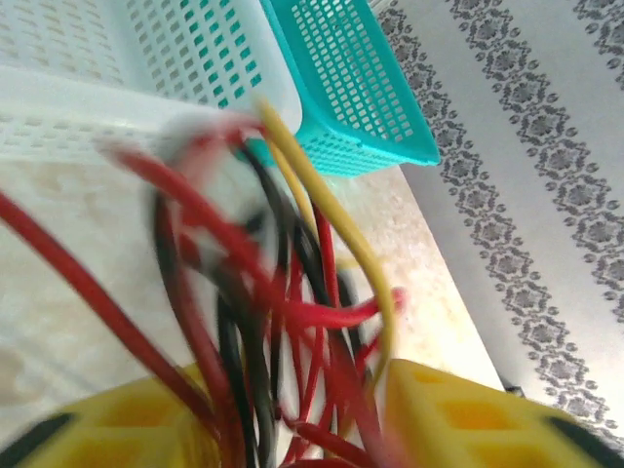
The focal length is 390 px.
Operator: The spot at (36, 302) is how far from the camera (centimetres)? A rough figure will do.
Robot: Around 18 cm.
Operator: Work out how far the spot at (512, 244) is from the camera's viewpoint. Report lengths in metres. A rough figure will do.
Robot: Around 0.62 m.
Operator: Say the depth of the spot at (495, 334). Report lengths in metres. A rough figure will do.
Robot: Roughly 0.64 m.
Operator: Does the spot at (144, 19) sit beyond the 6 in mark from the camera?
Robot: Yes
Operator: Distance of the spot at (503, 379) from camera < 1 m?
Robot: Yes
